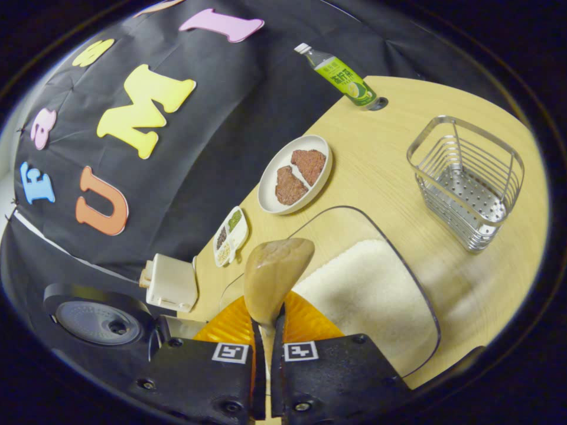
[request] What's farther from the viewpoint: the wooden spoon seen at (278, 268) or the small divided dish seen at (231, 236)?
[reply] the small divided dish
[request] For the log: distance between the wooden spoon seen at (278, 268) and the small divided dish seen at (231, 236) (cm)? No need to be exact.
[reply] roughly 44 cm
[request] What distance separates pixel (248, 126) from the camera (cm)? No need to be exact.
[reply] roughly 55 cm
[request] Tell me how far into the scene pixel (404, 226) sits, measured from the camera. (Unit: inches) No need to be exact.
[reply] roughly 8 in
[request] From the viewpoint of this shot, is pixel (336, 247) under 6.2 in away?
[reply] nope
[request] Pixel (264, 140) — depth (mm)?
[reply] roughly 594 mm
